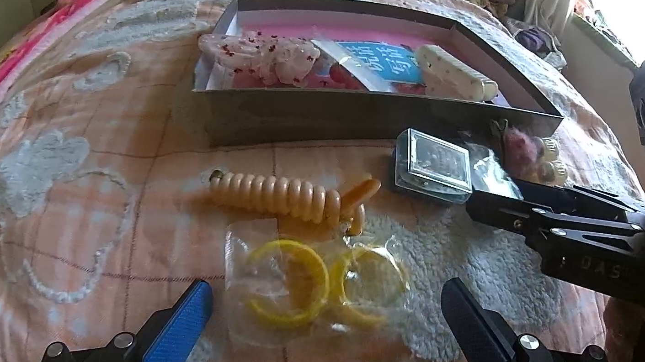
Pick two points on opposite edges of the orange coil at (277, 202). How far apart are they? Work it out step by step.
Actual size ≈ 7.2 cm
Opposite edges: (211, 199), (363, 206)
Size in the image = sqrt((363 - 211)^2 + (206 - 199)^2) = 152 px
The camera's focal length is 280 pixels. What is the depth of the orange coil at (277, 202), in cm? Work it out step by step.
Distance from the camera = focal length * actual size / size in the image = 280 * 7.2 / 152 = 13.3 cm
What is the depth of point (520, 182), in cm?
16.1
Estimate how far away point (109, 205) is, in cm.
12.4
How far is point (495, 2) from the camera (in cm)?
115.7
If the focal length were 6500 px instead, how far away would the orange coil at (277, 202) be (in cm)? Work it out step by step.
Distance from the camera = focal length * actual size / size in the image = 6500 * 7.2 / 152 = 307.9 cm
